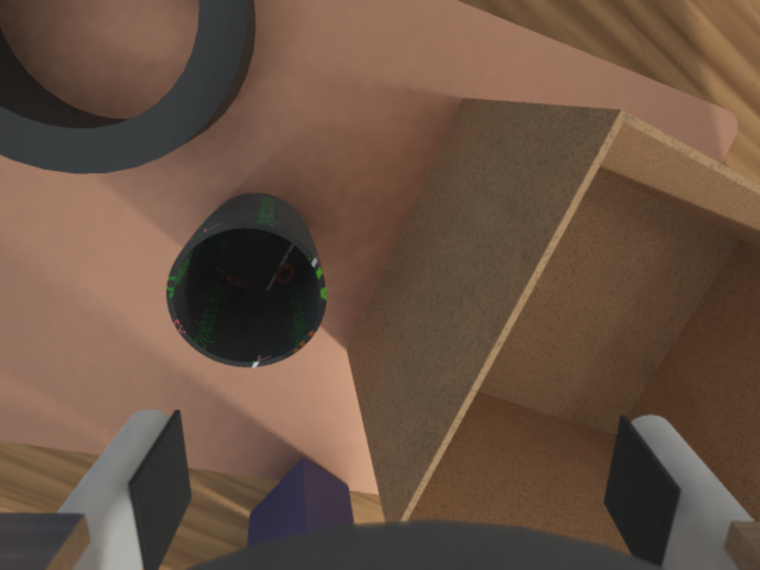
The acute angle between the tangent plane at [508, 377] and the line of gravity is 90°.
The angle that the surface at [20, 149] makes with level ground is 0°.
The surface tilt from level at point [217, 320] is 88°.
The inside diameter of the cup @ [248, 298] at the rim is 4.7 centimetres.
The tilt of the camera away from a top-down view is 22°.
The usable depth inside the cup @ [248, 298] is 6.1 centimetres.
